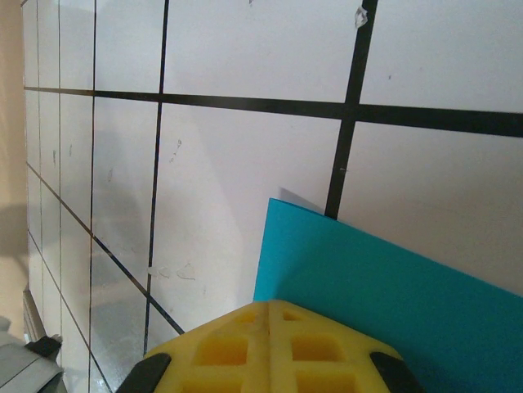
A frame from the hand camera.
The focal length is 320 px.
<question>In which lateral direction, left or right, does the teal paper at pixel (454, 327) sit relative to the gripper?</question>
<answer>Right</answer>
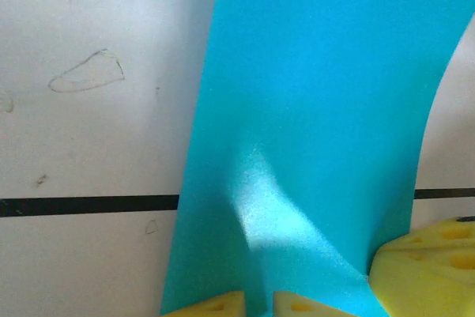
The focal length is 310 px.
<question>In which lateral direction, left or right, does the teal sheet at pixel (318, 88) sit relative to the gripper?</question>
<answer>Right</answer>
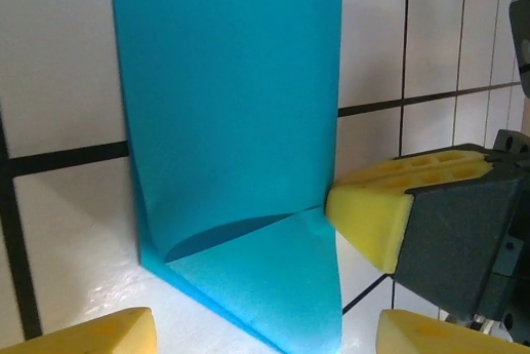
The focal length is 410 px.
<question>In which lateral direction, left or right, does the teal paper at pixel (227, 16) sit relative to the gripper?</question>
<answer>Left</answer>
